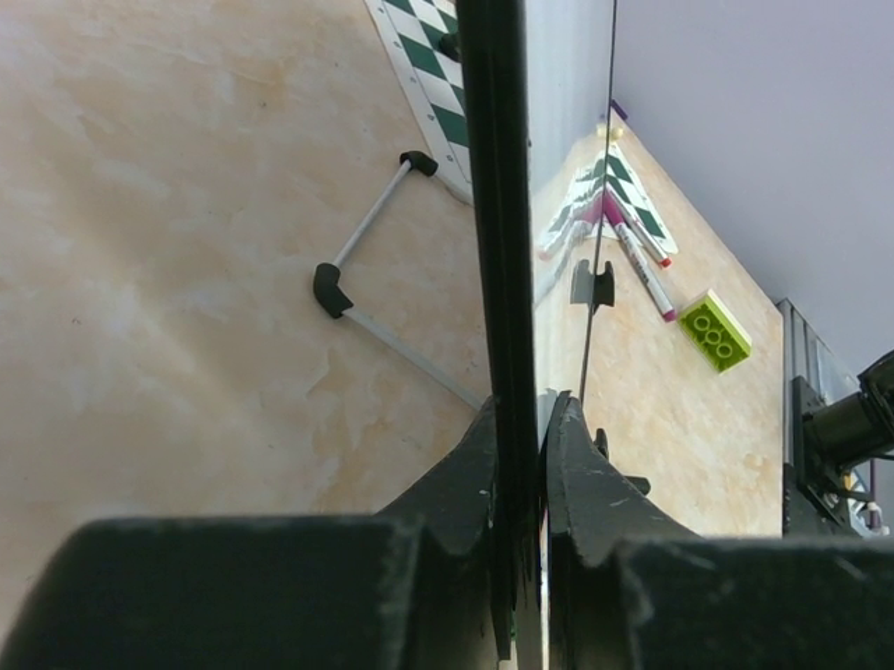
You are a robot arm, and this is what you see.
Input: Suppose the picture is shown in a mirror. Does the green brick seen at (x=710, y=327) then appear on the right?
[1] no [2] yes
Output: 1
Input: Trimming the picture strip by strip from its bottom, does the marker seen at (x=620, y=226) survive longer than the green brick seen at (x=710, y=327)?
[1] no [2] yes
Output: 2
